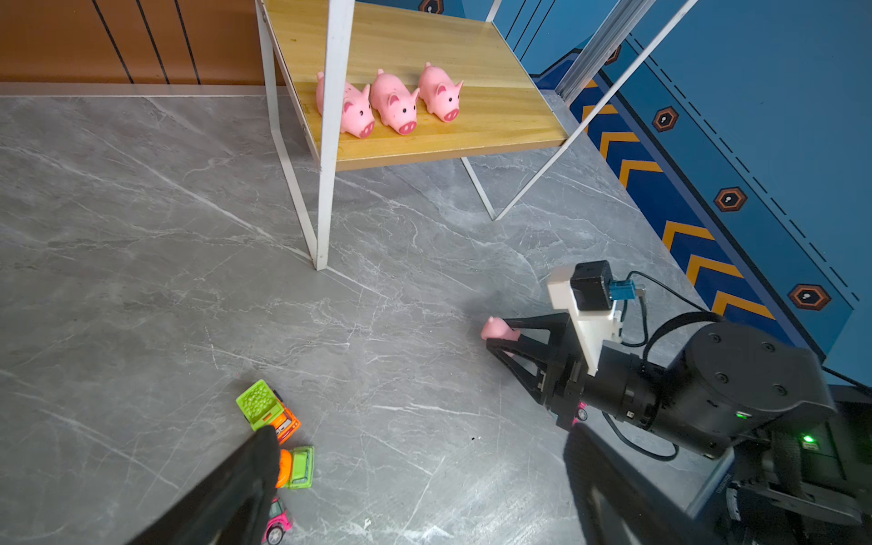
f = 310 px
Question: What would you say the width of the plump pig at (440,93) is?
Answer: 1.6 inches

